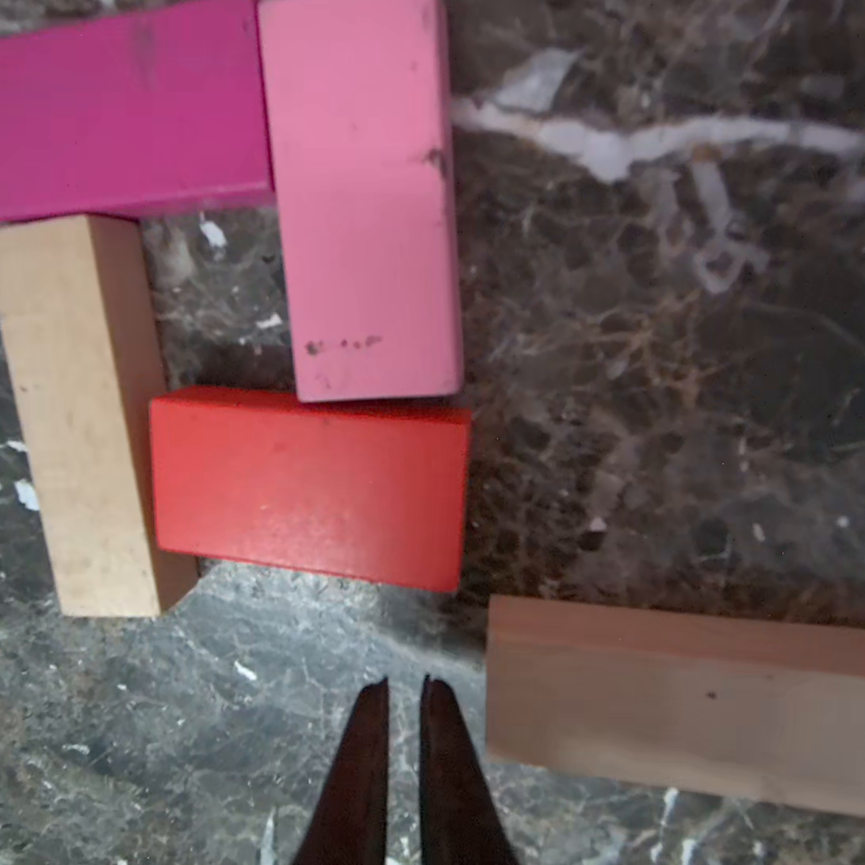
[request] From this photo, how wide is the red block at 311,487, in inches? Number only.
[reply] 1.2
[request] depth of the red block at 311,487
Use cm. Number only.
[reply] 9.7
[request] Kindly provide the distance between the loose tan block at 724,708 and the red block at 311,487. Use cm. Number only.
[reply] 7.9
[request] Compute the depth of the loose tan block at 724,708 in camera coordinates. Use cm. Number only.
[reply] 9.1
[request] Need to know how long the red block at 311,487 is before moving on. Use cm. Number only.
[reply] 6.0
